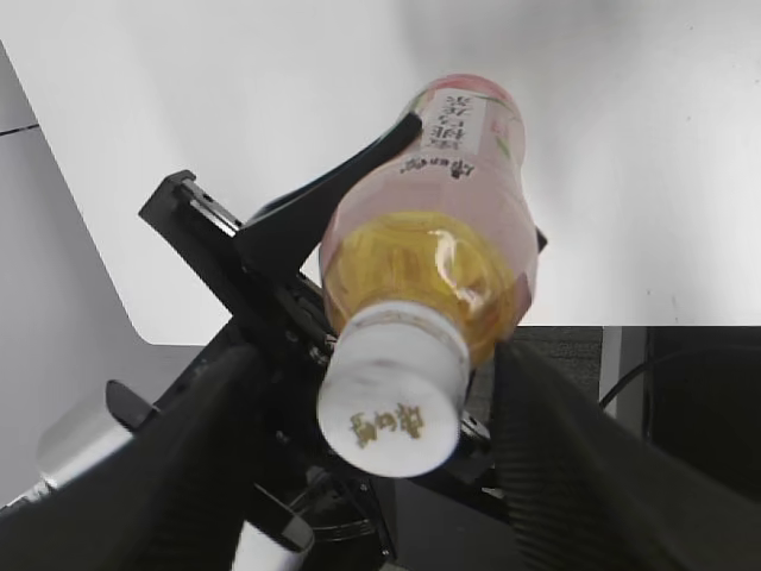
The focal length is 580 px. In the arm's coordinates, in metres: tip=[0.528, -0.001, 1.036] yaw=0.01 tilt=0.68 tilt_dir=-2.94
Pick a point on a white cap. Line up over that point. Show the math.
White cap: at (392, 393)
Going straight down, the gripper lands at: (377, 386)
Offset right in the image ≈ 0.008 m
Offset up in the image ≈ 0.008 m
Image right, in the arm's axes = (cos(yaw), sin(yaw)) = (cos(0.01), sin(0.01)) = (1.000, 0.010)
Image up, in the arm's axes = (-sin(yaw), cos(yaw)) = (-0.010, 1.000)
Move = offset right · image right + offset up · image up = 0.008 · (1.000, 0.010) + 0.008 · (-0.010, 1.000) = (0.008, 0.008) m
Goal = tip + move = (0.528, -0.001) + (0.008, 0.008) = (0.536, 0.007) m
Length of the move = √(0.008² + 0.008²) = 0.011 m
Lined up before the move (within 0.02 m)? 0.011 < 0.02, so yes
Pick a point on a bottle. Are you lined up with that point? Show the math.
Bottle: at (429, 250)
Going straight down, the gripper lands at: (377, 386)
Offset right in the image ≈ -0.007 m, after correcting for the viewing angle (in raw pixels, the point is right of the landing spot)
Offset up in the image ≈ 0.017 m
Image right, in the arm's axes = (cos(yaw), sin(yaw)) = (cos(0.01), sin(0.01)) = (1.000, 0.010)
Image up, in the arm's axes = (-sin(yaw), cos(yaw)) = (-0.010, 1.000)
Move = offset right · image right + offset up · image up = -0.007 · (1.000, 0.010) + 0.017 · (-0.010, 1.000) = (-0.007, 0.017) m
Goal = tip + move = (0.528, -0.001) + (-0.007, 0.017) = (0.521, 0.016) m
Length of the move = √((-0.007)² + 0.017²) = 0.018 m
Lined up (within 0.02 m)? 0.018 < 0.02, so yes
